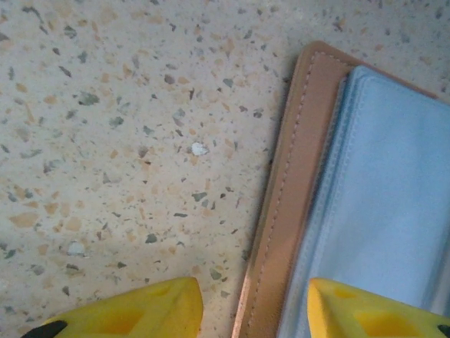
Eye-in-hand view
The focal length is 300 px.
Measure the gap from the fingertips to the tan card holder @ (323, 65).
7.4 cm

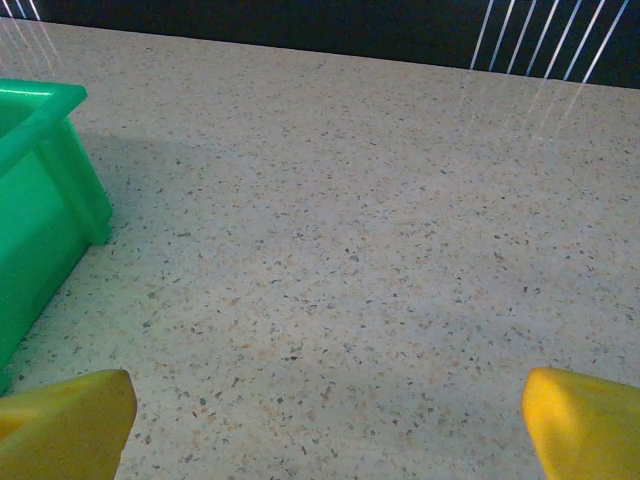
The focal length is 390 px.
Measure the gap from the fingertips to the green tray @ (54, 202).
16.9 cm

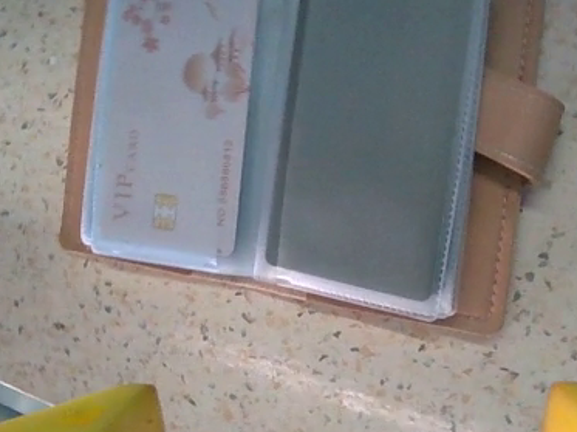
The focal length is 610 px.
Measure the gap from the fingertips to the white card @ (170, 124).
13.1 cm

